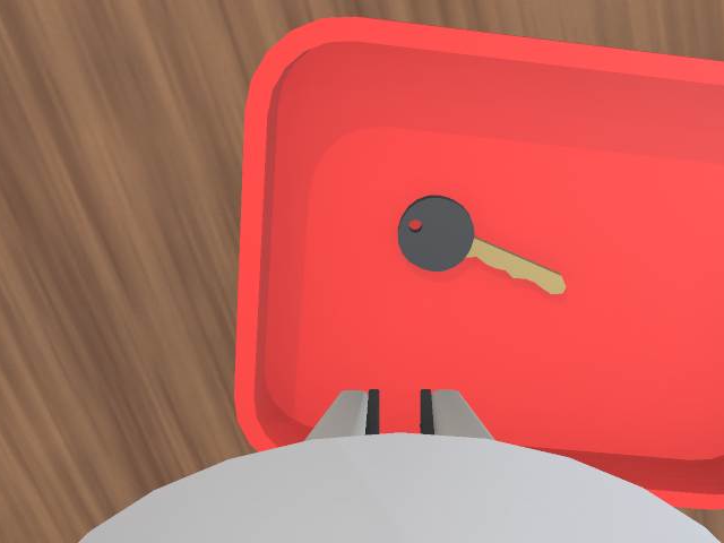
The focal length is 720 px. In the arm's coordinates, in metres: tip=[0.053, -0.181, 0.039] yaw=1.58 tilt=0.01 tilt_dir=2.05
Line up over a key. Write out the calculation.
Key: pixel (459, 242)
Spot straight below the gripper: (396, 242)
Error right in the picture: about 0.020 m
Error up in the picture: about 0.001 m
Picture right, in the arm's axes = (cos(yaw), sin(yaw)) = (cos(1.58), sin(1.58)) = (-0.009, 1.000)
Picture up, in the arm's axes = (-sin(yaw), cos(yaw)) = (-1.000, -0.009)
Move = error right * picture right + error up * picture up = 0.020 * (-0.009, 1.000) + 0.001 * (-1.000, -0.009) = (-0.001, 0.020) m
New position = tip + move = (0.053, -0.181) + (-0.001, 0.020) = (0.052, -0.161) m
Length of the move = sqrt((-0.001)^2 + 0.020^2) = 0.02002 m
Lined up before moving (within 0.02 m)? 0.02002 >= 0.02, so no
